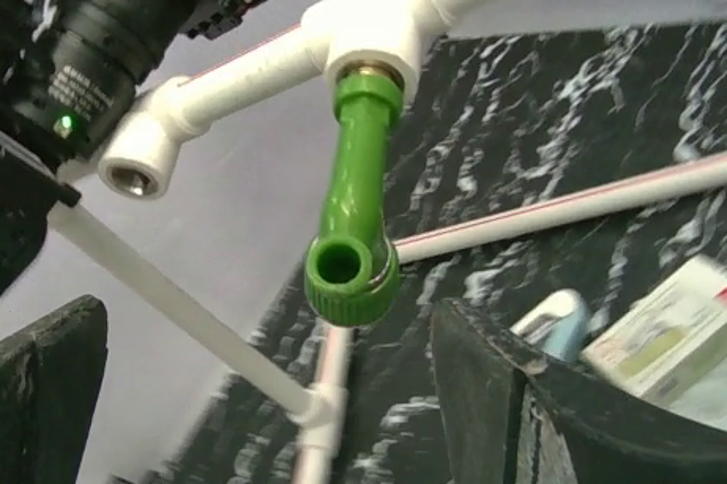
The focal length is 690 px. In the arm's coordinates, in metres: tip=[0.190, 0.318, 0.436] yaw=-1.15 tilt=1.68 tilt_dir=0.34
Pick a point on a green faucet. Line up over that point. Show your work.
Green faucet: pixel (349, 256)
Where the gripper would land: below the image
Gap right in the image ≈ -0.005 m
Gap up in the image ≈ 0.055 m
Image right, in the arm's axes = (cos(yaw), sin(yaw)) = (cos(-1.15), sin(-1.15)) = (0.408, -0.913)
Image up, in the arm's axes = (-sin(yaw), cos(yaw)) = (0.913, 0.408)
Move = gap right × image right + gap up × image up = -0.005 × (0.408, -0.913) + 0.055 × (0.913, 0.408) = (0.048, 0.027) m
Goal = tip + move = (0.190, 0.318) + (0.048, 0.027) = (0.238, 0.345) m
Length of the move = √(0.048² + 0.027²) = 0.055 m
Lined up to begin with (within 0.02 m)? 0.055 ≥ 0.02, so no
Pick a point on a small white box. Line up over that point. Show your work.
Small white box: pixel (683, 327)
Where the gripper would land: below the image
Gap right in the image ≈ 0.057 m
Gap up in the image ≈ 0.203 m
Image right, in the arm's axes = (cos(yaw), sin(yaw)) = (cos(-1.15), sin(-1.15)) = (0.408, -0.913)
Image up, in the arm's axes = (-sin(yaw), cos(yaw)) = (0.913, 0.408)
Move = gap right × image right + gap up × image up = 0.057 × (0.408, -0.913) + 0.203 × (0.913, 0.408) = (0.209, 0.031) m
Goal = tip + move = (0.190, 0.318) + (0.209, 0.031) = (0.399, 0.349) m
Length of the move = √(0.209² + 0.031²) = 0.211 m
Lined up to begin with (within 0.02 m)? 0.211 ≥ 0.02, so no
